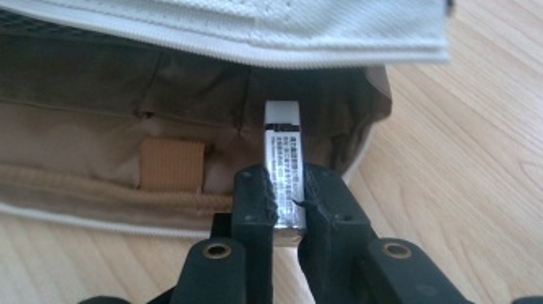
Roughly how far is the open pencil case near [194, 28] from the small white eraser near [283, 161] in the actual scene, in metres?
0.041 m

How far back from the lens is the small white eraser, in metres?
0.097 m

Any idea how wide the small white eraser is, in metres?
0.010 m

